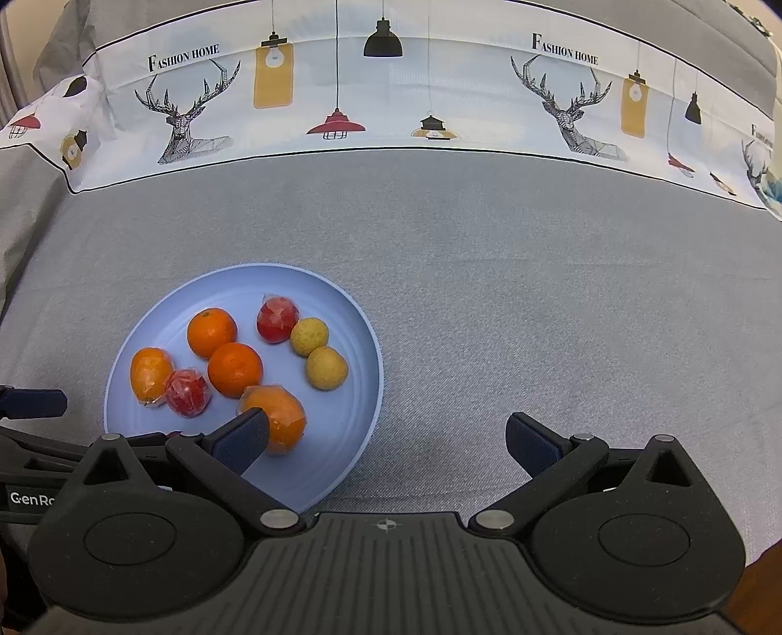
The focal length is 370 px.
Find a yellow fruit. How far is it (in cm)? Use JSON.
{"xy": [327, 367], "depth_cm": 22.3}
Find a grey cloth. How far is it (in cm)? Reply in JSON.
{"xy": [612, 305], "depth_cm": 27.9}
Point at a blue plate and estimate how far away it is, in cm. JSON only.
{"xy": [343, 415], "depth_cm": 21.9}
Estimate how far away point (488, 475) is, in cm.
20.2
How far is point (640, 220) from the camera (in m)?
0.36
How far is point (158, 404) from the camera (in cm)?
21.0
